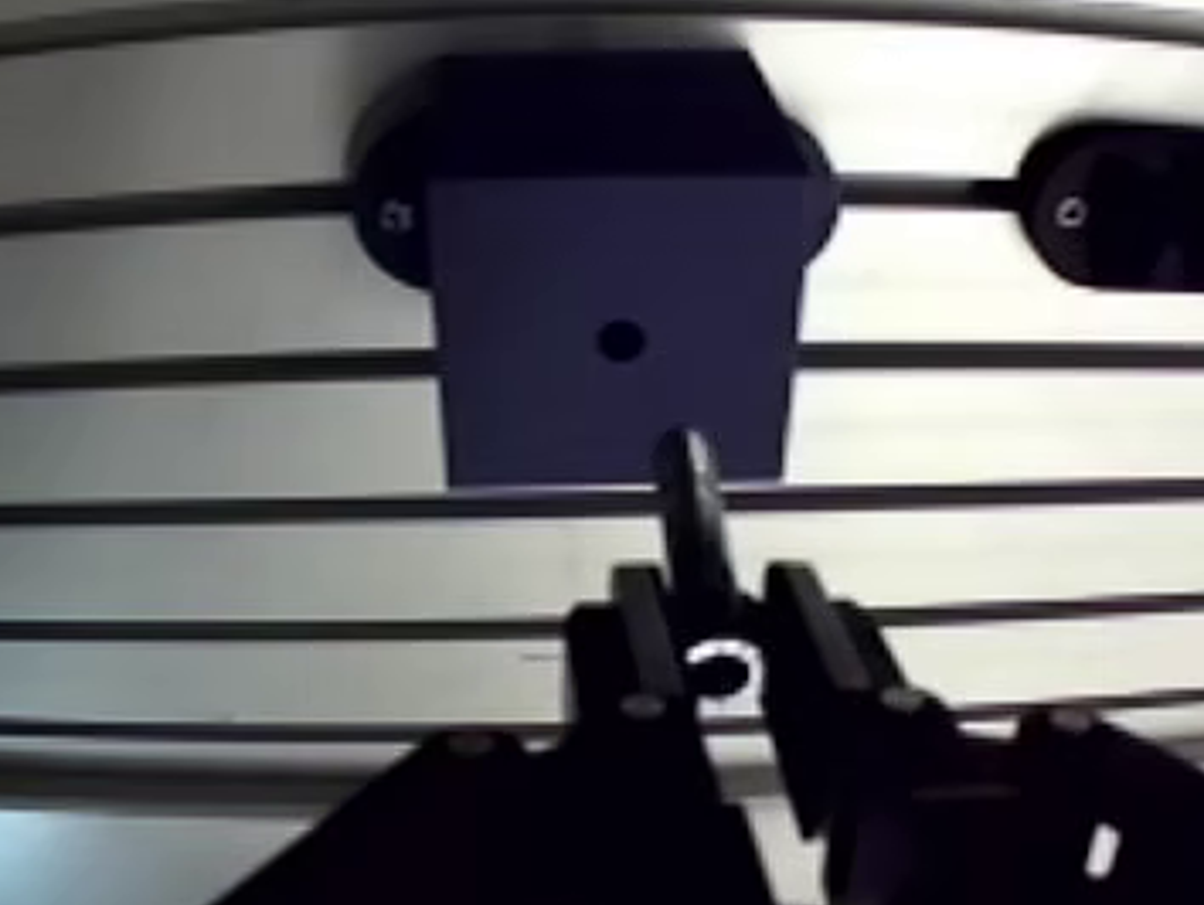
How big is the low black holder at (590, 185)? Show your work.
Actual size ~ 9.8 cm
Edge pixels: (591, 51), (602, 480)
Apparent size = sqrt((602 - 591)**2 + (480 - 51)**2) = 429 px
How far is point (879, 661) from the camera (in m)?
0.152
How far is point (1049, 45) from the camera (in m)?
0.287
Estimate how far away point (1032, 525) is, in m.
0.382
